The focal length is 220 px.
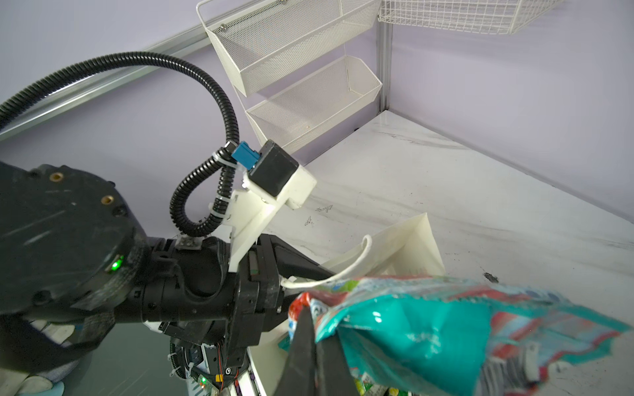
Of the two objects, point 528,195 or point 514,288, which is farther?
point 528,195

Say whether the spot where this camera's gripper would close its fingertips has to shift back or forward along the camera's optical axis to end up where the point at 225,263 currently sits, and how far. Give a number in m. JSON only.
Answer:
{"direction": "forward", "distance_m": 0.070}

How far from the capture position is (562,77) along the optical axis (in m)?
0.418

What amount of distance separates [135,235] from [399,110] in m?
0.855

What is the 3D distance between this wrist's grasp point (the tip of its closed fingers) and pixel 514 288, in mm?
88

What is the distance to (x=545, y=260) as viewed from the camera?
0.414 m

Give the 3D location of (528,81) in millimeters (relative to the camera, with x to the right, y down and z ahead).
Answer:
(448, -215, 462)

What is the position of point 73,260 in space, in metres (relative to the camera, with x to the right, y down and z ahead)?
(-0.095, 0.026, 0.088)

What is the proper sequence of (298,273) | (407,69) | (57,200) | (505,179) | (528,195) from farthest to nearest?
(407,69) → (505,179) → (528,195) → (298,273) → (57,200)

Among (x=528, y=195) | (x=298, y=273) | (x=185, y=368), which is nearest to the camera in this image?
(x=298, y=273)

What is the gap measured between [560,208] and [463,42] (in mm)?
403

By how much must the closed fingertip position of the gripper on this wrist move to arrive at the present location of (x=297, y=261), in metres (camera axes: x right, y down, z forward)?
(-0.013, 0.007, 0.102)

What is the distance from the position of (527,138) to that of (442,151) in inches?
6.86

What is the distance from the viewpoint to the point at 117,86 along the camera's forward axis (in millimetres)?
413

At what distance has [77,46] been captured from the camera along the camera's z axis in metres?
0.363

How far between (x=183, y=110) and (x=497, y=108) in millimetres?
731

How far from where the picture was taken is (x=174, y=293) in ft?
0.494

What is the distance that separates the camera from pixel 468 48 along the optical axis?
1.722 ft

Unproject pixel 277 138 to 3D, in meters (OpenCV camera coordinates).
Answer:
(-0.099, -0.137, 0.616)

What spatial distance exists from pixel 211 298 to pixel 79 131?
1.572 feet

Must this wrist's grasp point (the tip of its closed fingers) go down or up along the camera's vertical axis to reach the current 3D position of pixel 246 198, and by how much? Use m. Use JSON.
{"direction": "up", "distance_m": 0.045}

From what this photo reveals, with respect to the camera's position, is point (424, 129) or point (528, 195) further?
point (424, 129)

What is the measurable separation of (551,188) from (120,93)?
0.912 metres

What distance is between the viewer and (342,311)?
79mm

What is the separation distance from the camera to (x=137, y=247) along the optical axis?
0.377ft

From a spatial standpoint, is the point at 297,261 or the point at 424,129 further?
the point at 424,129

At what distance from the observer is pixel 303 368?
6.3 cm
